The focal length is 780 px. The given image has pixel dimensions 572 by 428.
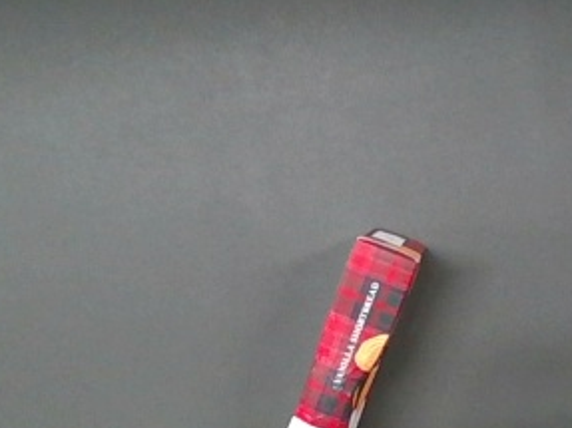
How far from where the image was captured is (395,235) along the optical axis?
1.799 feet

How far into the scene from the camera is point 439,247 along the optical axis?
0.56m

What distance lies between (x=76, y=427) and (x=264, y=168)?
24.7 cm

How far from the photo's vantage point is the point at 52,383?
61.1cm

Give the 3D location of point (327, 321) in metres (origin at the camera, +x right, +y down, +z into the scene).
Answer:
(0.027, 0.069, 0.495)

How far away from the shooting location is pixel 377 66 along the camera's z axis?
561mm

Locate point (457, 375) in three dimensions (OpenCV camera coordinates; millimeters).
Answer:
(127, 120, 556)

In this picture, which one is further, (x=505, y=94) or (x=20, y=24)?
(x=20, y=24)

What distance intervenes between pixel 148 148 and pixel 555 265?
0.31m

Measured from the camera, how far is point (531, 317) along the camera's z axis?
0.55 meters

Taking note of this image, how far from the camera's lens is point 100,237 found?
23.65 inches

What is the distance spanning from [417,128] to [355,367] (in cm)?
18.2

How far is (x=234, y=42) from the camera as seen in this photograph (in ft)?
1.90

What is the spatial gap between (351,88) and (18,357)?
325 mm

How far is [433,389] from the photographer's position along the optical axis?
22.04 inches

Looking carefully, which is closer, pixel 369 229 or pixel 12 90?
pixel 369 229

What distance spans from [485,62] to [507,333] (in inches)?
7.74

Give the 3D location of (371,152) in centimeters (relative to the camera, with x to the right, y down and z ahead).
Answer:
(6.3, -4.4, 56.4)

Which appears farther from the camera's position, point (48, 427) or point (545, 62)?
point (48, 427)

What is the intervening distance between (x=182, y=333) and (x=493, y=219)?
0.25m

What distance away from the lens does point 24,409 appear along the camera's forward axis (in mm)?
616
